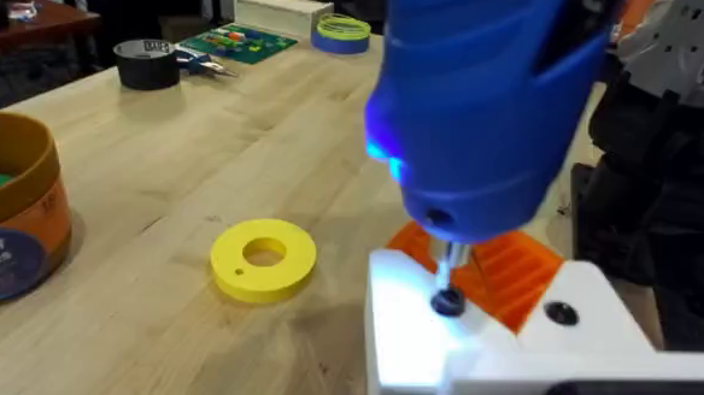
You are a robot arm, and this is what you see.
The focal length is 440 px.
Query: What distance is the spot at pixel x=235, y=28 from the camera at?
A. 556 millimetres
B. 899 millimetres
Result: B. 899 millimetres
Query: Looking at this photo, what's the depth of the yellow disc at x=263, y=260?
A. 800 millimetres
B. 386 millimetres
Result: B. 386 millimetres
Query: Please compute the straight-line distance between the bucket at x=10, y=220 and the yellow disc at x=263, y=260.
A. 385 millimetres
B. 1722 millimetres
C. 182 millimetres
D. 814 millimetres
Result: C. 182 millimetres
Query: Which is further into the scene, the spot at pixel x=623, y=77 or the spot at pixel x=558, y=129?
A. the spot at pixel x=558, y=129
B. the spot at pixel x=623, y=77
Result: B. the spot at pixel x=623, y=77
Query: depth from camera for the bucket at x=10, y=220
A. 1517 millimetres
B. 508 millimetres
C. 878 millimetres
D. 294 millimetres
Result: D. 294 millimetres
Query: Tell me whether the spot at pixel x=187, y=33 is closer to the camera than the spot at pixel x=177, y=227.
A. Yes
B. No
Result: B. No
